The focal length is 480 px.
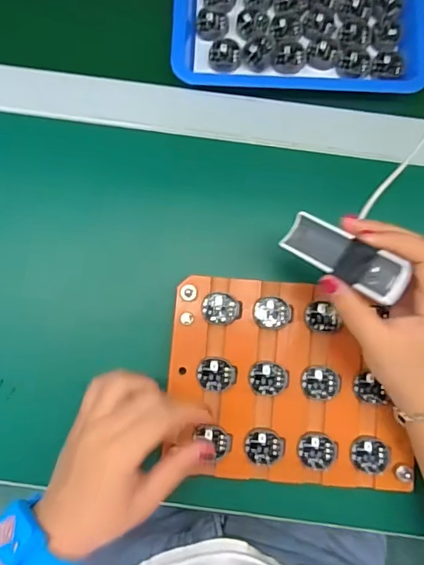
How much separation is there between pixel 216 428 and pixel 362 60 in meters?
0.33

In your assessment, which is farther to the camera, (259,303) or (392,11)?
(392,11)

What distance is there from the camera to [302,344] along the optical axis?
1.225 feet

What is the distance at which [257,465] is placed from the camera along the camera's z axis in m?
0.36

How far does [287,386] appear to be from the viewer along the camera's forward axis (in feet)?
1.21

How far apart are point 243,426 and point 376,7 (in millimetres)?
376

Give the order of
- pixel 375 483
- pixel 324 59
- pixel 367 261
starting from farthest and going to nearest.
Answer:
1. pixel 324 59
2. pixel 375 483
3. pixel 367 261

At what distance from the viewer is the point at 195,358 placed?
1.231 feet

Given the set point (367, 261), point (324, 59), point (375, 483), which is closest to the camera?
point (367, 261)

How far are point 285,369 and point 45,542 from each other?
19.7cm

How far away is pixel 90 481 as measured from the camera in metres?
0.31

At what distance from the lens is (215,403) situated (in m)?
0.37

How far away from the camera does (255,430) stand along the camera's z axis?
0.37m

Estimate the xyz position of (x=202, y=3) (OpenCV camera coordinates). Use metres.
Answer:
(-0.009, -0.251, 0.423)

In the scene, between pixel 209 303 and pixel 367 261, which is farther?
pixel 209 303

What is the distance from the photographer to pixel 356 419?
0.37 meters

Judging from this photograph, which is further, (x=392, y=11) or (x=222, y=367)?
(x=392, y=11)

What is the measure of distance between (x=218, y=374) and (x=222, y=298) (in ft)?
0.19

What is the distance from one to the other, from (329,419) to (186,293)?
0.15 meters

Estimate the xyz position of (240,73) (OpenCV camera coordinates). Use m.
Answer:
(0.025, -0.184, 0.414)

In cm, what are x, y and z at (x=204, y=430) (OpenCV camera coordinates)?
(-0.6, 11.1, 36.7)

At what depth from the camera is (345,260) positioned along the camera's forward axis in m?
0.29

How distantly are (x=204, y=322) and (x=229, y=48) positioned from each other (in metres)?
0.24
